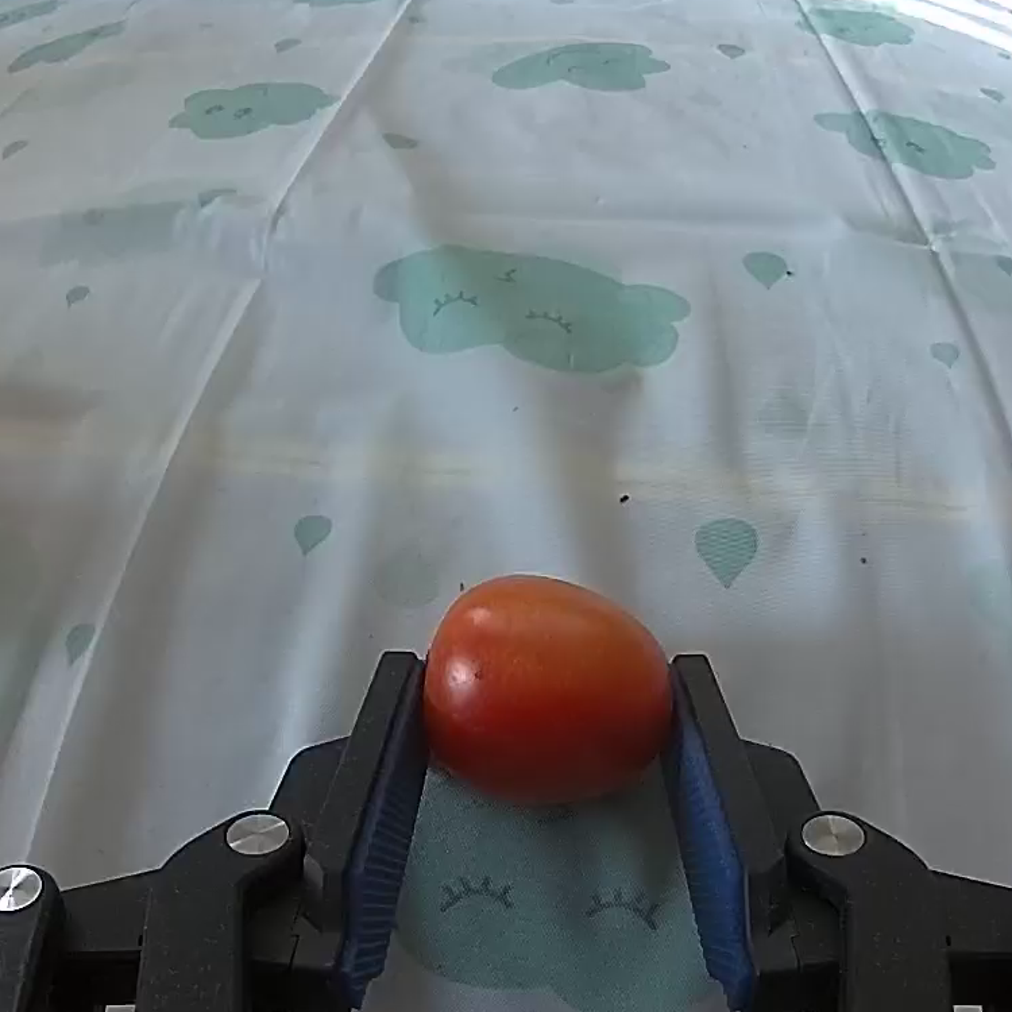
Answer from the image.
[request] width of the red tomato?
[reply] 33 mm.
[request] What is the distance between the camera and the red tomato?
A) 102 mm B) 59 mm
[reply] A
